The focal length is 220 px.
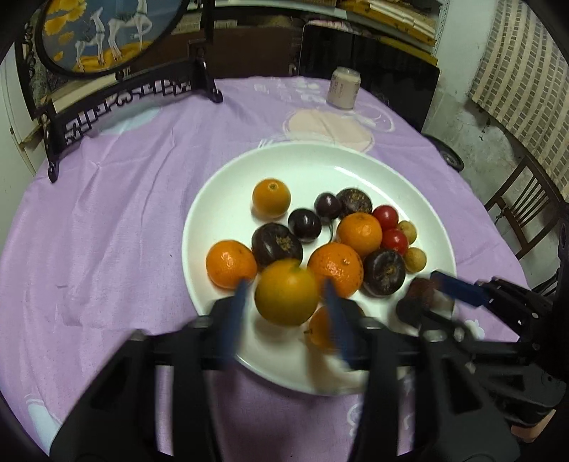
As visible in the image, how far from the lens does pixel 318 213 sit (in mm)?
201

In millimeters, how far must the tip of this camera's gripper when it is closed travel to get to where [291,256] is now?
34

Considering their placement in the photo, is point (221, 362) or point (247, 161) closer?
point (221, 362)

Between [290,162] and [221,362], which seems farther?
[290,162]

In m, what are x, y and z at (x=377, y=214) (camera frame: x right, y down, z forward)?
(0.092, -0.011, 0.202)

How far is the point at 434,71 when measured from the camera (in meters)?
0.911

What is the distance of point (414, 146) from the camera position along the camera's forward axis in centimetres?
35.9

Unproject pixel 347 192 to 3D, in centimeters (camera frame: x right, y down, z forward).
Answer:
(6.5, -3.5, 21.7)

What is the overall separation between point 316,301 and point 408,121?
5.136 feet

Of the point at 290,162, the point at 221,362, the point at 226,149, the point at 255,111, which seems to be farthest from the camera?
the point at 255,111

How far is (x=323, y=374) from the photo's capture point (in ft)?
0.401

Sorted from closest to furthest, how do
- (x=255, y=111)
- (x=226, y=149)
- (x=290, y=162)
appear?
(x=290, y=162) < (x=226, y=149) < (x=255, y=111)

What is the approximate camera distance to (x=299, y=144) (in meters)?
0.248

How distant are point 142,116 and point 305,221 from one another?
1.388 ft

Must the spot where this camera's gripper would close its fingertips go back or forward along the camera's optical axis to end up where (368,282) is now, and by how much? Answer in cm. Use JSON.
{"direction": "forward", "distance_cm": 3.2}

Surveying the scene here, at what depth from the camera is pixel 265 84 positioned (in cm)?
47.3

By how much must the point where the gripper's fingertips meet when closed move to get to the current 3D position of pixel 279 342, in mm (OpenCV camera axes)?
(-3, 49, 12)

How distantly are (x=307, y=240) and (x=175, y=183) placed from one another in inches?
6.49

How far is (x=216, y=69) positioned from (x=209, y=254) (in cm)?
107.9

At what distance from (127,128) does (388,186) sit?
1.529ft

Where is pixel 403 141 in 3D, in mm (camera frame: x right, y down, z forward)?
(234, -165, 363)

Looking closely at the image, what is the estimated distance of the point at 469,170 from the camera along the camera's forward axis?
104.5cm

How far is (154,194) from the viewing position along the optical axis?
0.216 meters

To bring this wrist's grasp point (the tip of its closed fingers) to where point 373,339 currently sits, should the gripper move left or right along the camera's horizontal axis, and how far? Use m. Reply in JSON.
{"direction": "right", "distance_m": 0.033}

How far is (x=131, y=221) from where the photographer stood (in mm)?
189

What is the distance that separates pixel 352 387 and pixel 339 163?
9.30 inches

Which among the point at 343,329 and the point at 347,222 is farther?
the point at 347,222
